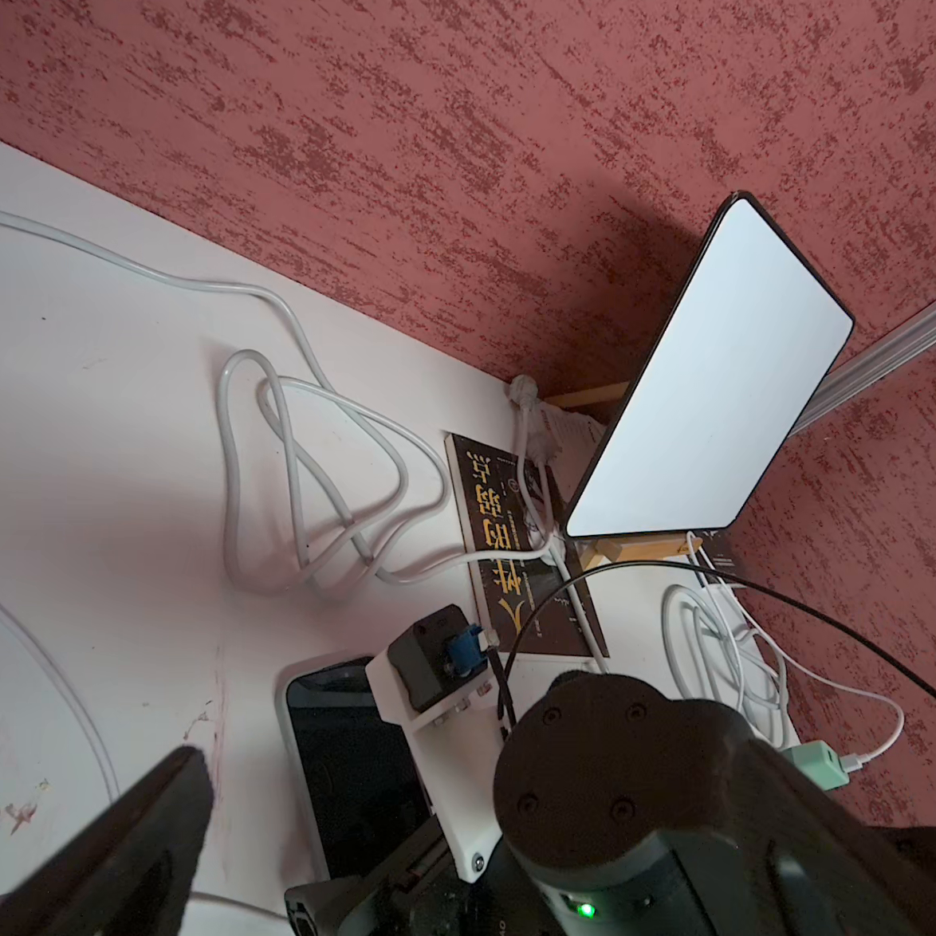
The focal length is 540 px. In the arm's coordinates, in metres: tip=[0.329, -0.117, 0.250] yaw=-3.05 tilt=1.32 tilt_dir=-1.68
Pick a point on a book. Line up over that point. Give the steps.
Book: pixel (509, 584)
Going straight down, the gripper lands at: (131, 920)
Offset right in the image: about 0.211 m
Offset up in the image: about 0.228 m
Image right, in the arm's axes = (cos(yaw), sin(yaw)) = (cos(-3.05), sin(-3.05)) = (-0.996, -0.091)
Image up, in the arm's axes = (-sin(yaw), cos(yaw)) = (0.091, -0.996)
Move = offset right * image right + offset up * image up = 0.211 * (-0.996, -0.091) + 0.228 * (0.091, -0.996) = (-0.189, -0.246) m
Target = tip + move = (0.329, -0.117) + (-0.189, -0.246) = (0.140, -0.363) m
Distance to move = sqrt((-0.189)^2 + (-0.246)^2) = 0.310 m
Lined up before the move (within 0.02 m)? 0.310 >= 0.02, so no
